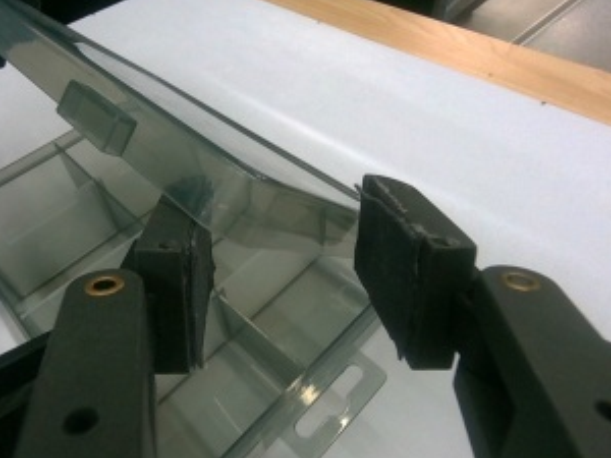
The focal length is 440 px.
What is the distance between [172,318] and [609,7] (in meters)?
2.355

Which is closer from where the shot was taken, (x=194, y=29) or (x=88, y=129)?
(x=88, y=129)

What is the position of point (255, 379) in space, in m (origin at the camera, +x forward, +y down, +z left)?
(0.193, 0.066, 0.022)

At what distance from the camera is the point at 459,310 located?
0.265 ft

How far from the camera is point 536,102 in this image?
0.319m

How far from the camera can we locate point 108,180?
0.221 metres

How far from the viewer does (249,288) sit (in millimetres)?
194

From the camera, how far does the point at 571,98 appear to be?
358 mm

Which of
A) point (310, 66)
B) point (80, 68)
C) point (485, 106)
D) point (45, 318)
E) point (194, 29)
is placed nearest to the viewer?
point (80, 68)

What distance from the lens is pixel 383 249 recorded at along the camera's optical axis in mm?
94

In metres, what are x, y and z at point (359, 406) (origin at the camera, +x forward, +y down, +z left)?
(0.154, 0.060, -0.018)

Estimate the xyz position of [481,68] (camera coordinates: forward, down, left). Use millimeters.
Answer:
(389, -135, -146)

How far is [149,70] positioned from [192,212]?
0.323m

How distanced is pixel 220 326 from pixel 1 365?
0.438ft

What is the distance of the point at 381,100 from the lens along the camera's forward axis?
0.325 metres

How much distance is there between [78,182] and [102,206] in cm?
4.2

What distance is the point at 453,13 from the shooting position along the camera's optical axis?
1.628 metres

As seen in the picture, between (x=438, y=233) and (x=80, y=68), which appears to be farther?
(x=80, y=68)

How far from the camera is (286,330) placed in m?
0.209

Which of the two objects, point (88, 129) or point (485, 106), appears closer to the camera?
point (88, 129)

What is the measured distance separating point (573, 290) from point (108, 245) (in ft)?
0.782

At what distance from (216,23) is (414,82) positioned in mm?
199

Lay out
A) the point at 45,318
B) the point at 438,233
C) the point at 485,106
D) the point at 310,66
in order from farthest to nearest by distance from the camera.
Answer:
the point at 310,66
the point at 485,106
the point at 45,318
the point at 438,233
